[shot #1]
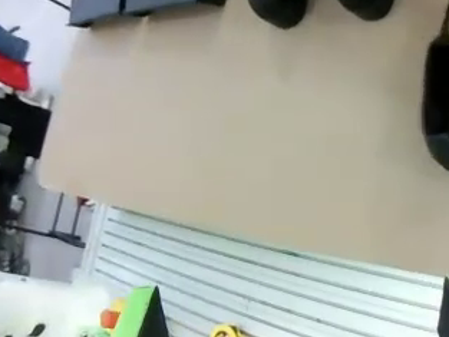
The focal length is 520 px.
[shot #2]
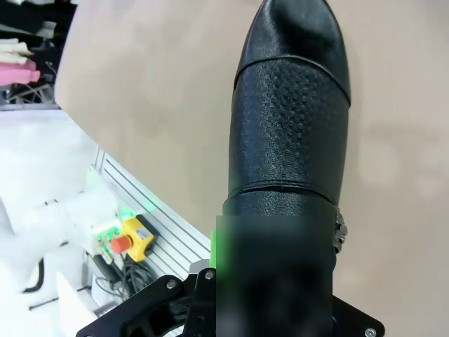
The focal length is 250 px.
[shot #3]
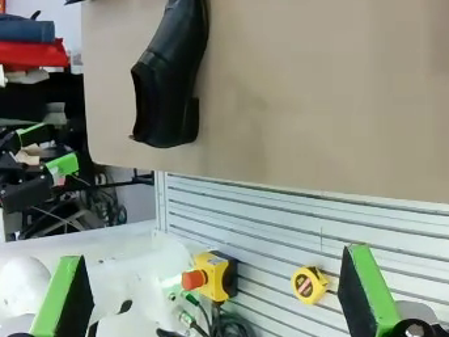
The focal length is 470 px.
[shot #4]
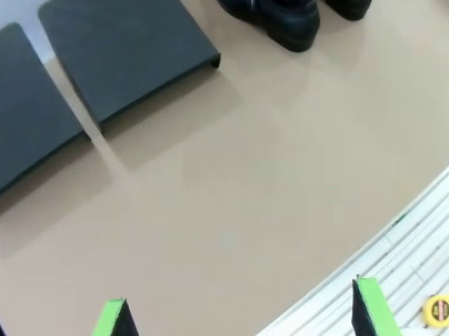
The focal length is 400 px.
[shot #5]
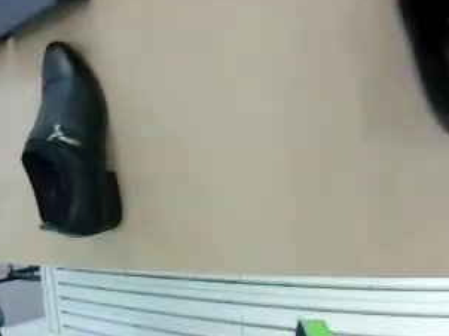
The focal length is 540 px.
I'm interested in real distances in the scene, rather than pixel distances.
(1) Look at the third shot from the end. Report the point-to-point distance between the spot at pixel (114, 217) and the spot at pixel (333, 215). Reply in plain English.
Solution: My estimate is 273.7 centimetres.
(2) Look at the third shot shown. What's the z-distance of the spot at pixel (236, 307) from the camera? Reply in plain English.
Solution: 94.3 centimetres, roughly.
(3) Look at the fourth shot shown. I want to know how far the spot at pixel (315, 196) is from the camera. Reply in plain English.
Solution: 58.0 centimetres, roughly.
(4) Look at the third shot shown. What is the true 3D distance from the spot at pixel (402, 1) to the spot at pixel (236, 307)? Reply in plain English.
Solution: Somewhere around 69.5 centimetres.
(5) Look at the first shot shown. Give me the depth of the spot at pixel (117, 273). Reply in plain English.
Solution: Roughly 113.1 centimetres.
